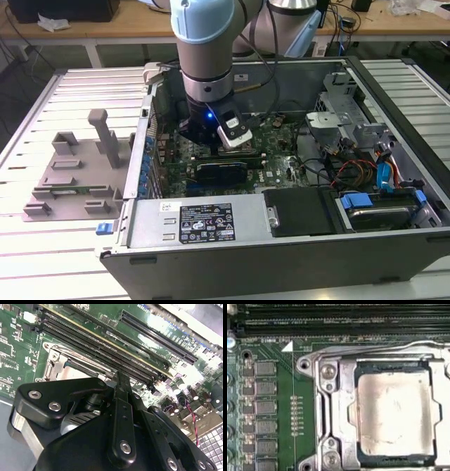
Please report the distance between the lens and the cpu at (392, 411).
18.1 cm
I want to know how far the spot at (310, 463) is from the camera.
17.9 cm
I want to know how far the spot at (356, 331) is from the cpu at (392, 411).
4.9 cm
Could you work out the distance between the spot at (310, 463) and the spot at (442, 468)?
7.1 cm
For this image, determine the depth of the spot at (442, 468).
18.5 cm
Depth reading at the spot at (432, 339)?
19.2 cm
